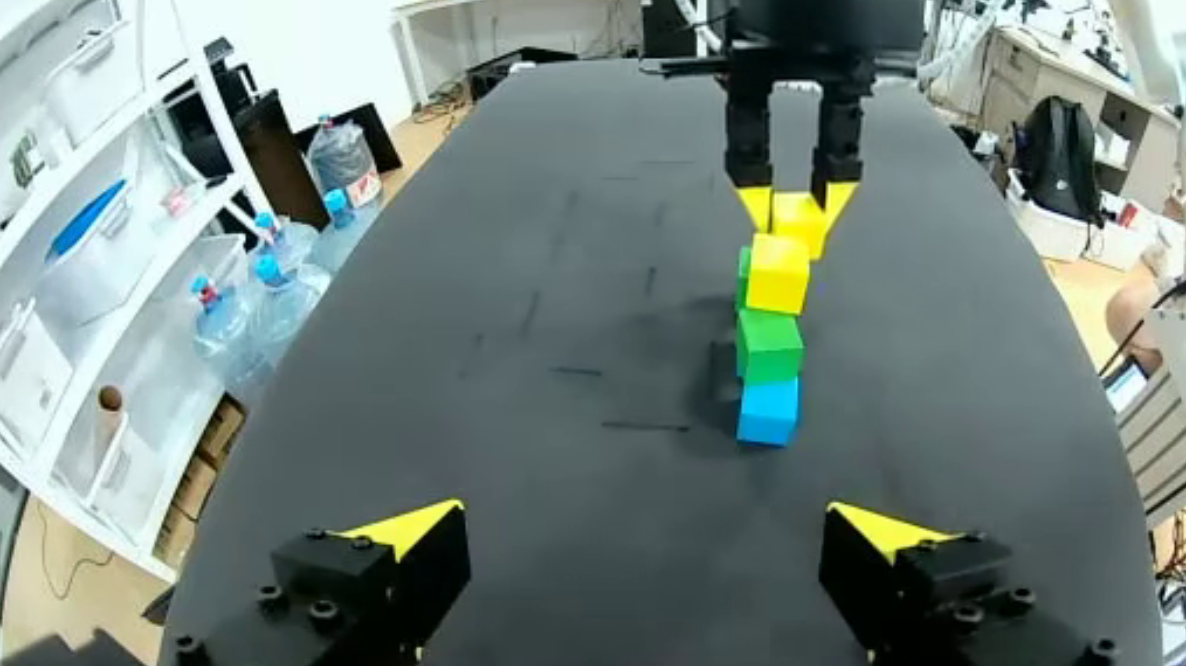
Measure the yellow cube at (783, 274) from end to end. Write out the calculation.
Physical size: about 3.1 cm
Edges: (748, 270), (809, 277)
Size in the image = sqrt((809 - 748)^2 + (277 - 270)^2) = 61 px
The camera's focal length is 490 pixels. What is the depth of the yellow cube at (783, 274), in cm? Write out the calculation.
Depth = focal length * physical size / size in the image = 490 * 3.1 / 61 = 24.9 cm
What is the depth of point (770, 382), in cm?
25.9
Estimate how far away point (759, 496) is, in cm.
25.2
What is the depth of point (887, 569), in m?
0.074
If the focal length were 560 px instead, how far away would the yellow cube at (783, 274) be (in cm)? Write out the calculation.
Depth = focal length * physical size / size in the image = 560 * 3.1 / 61 = 28.5 cm
